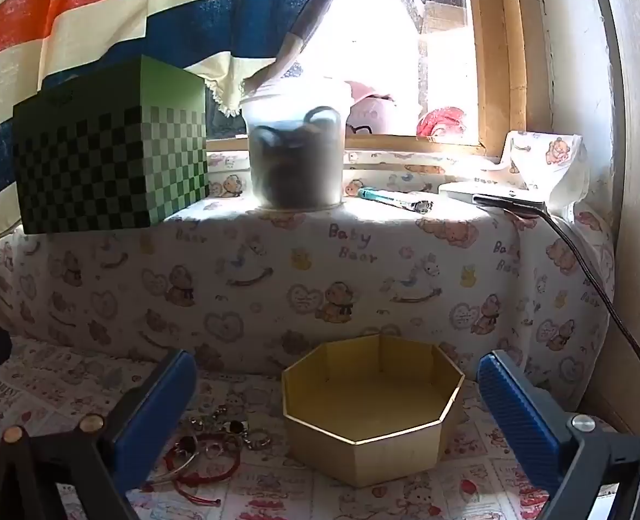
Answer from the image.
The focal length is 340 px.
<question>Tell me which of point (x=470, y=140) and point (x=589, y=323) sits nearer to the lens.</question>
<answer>Point (x=589, y=323)</answer>
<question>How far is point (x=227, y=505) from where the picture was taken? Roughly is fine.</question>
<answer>6 in</answer>
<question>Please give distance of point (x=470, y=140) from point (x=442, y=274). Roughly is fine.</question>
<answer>9 in</answer>
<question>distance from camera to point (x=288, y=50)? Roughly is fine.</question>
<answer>8 in</answer>
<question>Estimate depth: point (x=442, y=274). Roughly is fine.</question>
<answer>9 in</answer>
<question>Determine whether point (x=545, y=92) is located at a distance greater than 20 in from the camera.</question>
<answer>No</answer>
